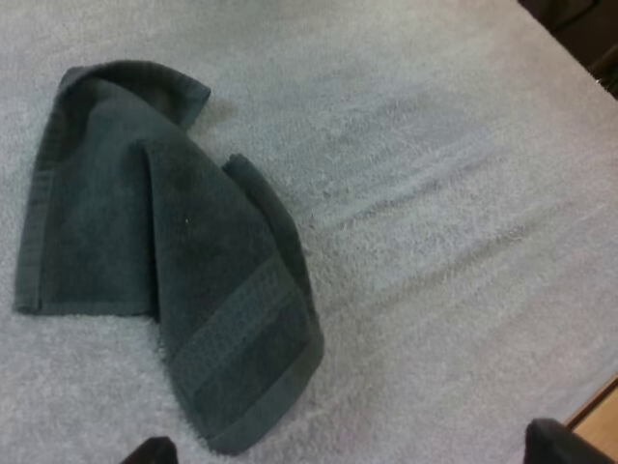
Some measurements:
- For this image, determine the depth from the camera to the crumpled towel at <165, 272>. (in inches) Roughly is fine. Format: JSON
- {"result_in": 14}
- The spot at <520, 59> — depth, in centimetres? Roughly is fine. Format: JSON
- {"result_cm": 64}
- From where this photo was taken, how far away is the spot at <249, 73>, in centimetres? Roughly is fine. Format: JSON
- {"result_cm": 52}
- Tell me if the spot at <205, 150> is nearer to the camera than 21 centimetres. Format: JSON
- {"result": false}
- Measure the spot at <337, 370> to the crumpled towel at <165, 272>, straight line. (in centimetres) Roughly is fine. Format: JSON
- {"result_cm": 13}
